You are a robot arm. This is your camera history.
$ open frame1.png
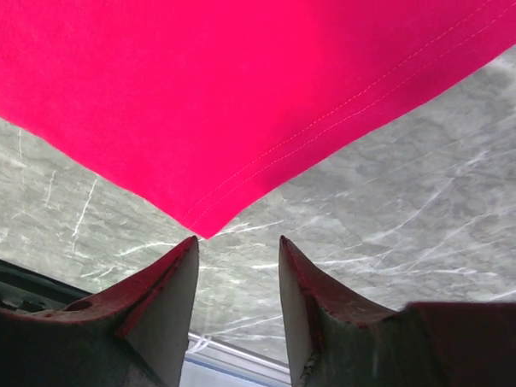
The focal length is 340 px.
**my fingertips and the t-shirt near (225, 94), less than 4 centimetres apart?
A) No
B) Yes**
A) No

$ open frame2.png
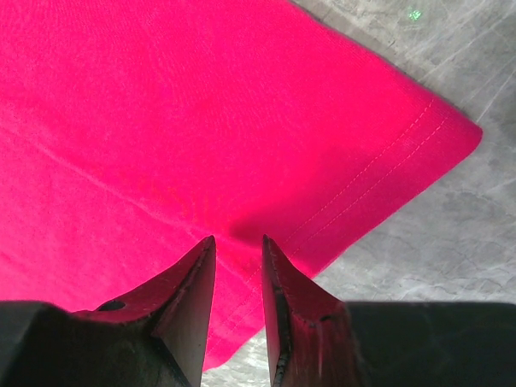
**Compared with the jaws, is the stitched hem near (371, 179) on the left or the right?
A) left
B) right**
B) right

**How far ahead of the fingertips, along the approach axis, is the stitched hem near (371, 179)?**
1.6 centimetres

